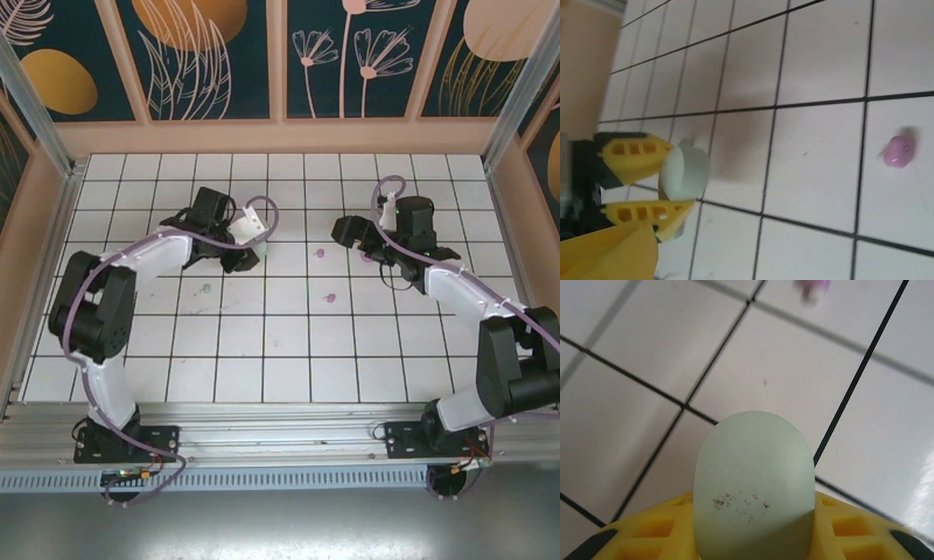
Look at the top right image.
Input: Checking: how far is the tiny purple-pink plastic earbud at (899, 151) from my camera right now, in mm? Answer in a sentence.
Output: It's about 222 mm away.
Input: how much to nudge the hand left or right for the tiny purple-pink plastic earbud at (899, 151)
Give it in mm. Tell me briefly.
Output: Something like 65 mm right.
